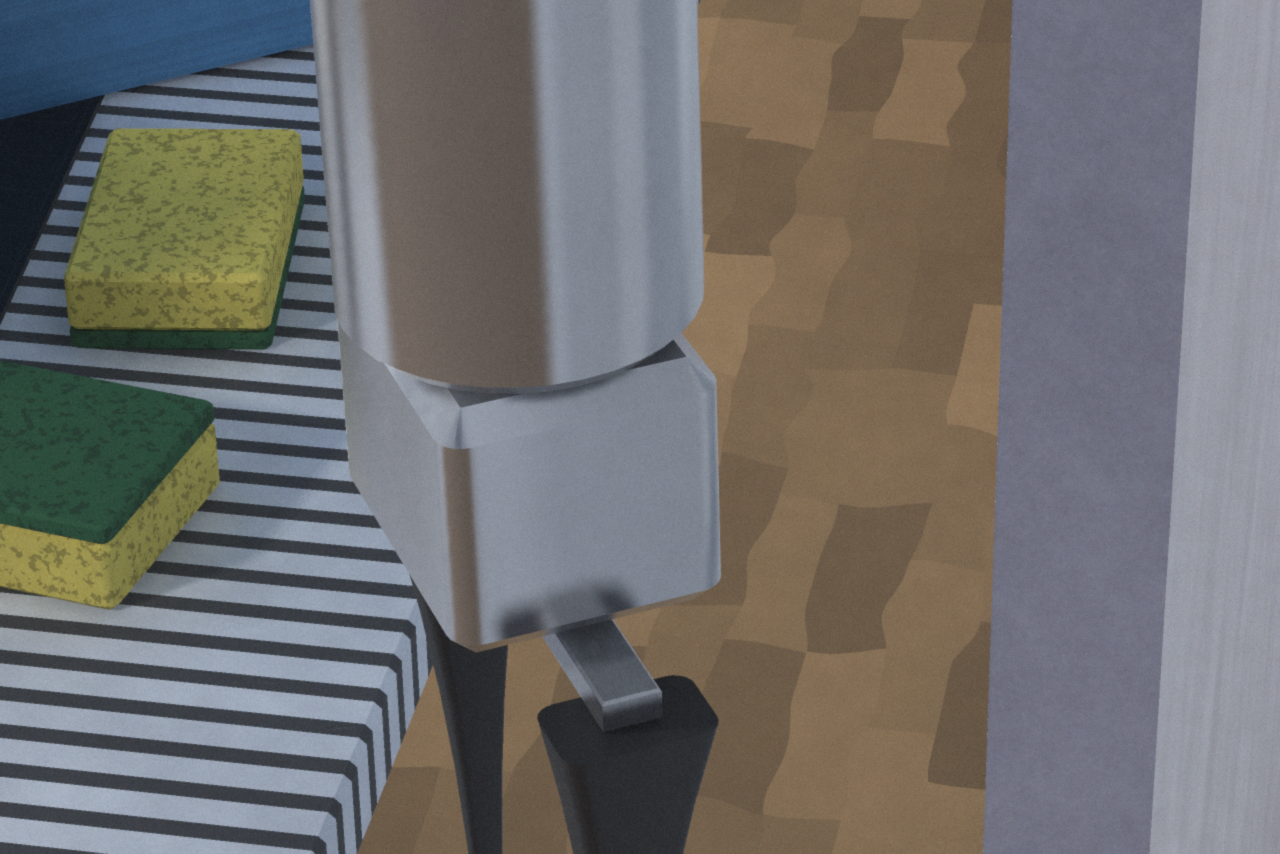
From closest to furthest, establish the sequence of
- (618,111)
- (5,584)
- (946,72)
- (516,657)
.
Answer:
1. (618,111)
2. (5,584)
3. (516,657)
4. (946,72)

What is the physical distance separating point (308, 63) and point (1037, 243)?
3.099 feet

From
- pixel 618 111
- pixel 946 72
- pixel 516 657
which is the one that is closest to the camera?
pixel 618 111

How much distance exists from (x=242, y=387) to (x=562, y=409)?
1.887 ft

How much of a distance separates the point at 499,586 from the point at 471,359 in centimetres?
4.0

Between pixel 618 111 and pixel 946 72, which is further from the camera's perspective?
pixel 946 72

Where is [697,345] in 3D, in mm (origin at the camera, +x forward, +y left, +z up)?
(2767, -38, 54)

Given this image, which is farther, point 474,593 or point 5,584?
point 5,584

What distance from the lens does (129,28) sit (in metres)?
1.355

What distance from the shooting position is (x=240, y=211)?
124.8cm

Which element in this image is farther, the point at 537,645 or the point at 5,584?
the point at 537,645

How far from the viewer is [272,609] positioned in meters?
1.117

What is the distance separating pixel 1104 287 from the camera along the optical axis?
1.505ft

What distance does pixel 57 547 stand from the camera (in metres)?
1.110

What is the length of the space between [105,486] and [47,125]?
25.8 cm

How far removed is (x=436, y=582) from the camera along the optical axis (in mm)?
663

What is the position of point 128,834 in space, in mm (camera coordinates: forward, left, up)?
(1036, 127, -101)

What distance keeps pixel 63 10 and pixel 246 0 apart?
0.064m

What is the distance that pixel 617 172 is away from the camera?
2.059ft

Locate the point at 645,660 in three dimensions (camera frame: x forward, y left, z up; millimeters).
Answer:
(2466, -3, -138)

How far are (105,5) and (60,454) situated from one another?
25.9cm

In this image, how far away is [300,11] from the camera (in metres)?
1.382

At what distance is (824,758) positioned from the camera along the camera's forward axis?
2382 millimetres
